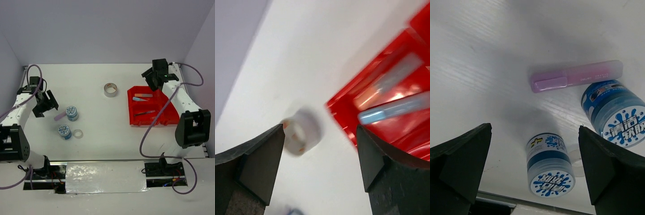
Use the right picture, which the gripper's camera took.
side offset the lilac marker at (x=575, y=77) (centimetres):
5 to the right
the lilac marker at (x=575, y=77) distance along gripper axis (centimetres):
9
